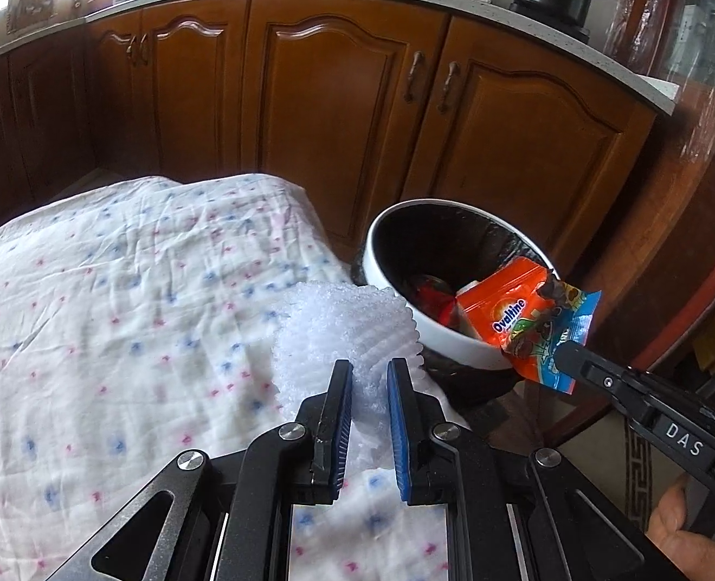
Which is closest to the camera between the surface at 106,443 and the surface at 477,362?

the surface at 106,443

What's the depth of the surface at 378,70 in this frame?

roughly 542 mm

Depth to the surface at 465,101, please.

roughly 527 mm

